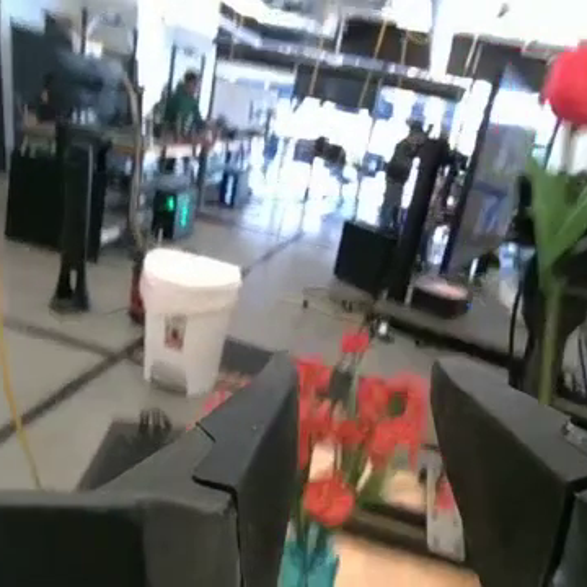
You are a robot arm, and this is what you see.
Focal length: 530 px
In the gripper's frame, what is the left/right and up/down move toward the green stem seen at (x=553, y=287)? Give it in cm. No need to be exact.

Shift 14cm to the right and 6cm down.

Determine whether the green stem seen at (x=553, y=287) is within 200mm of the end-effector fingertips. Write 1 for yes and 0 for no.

0

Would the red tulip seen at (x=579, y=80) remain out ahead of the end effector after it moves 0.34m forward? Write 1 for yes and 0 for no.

0

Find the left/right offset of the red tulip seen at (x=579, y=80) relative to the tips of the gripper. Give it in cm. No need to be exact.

It's 13cm to the right.

